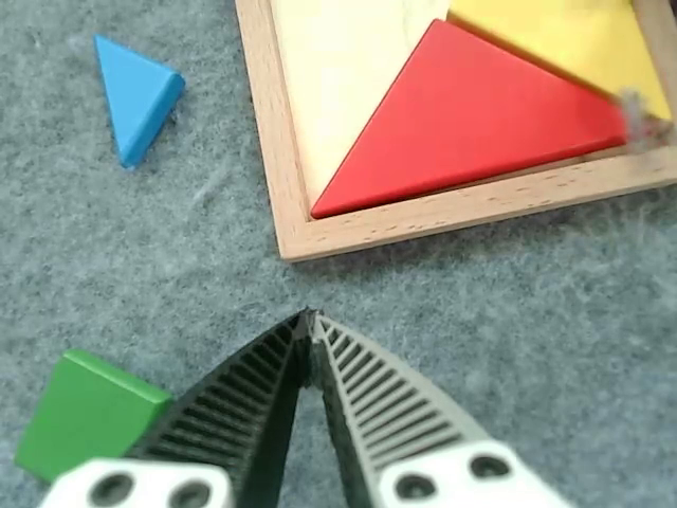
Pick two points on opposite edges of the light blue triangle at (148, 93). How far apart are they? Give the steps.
Real size ≈ 2.3 cm
Endpoints: (108, 102), (183, 87)
Apparent size = √((183 - 108)² + (102 - 87)²) = 76 px
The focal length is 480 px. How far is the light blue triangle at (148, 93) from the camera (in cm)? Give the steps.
Distance from the camera = focal length × real size / apparent size = 480 × 2.3 / 76 = 14.5 cm
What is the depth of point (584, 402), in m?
0.125
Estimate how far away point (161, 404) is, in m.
0.130
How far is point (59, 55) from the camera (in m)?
0.167
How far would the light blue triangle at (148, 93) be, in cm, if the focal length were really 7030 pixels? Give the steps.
Distance from the camera = focal length × real size / apparent size = 7030 × 2.3 / 76 = 212.7 cm
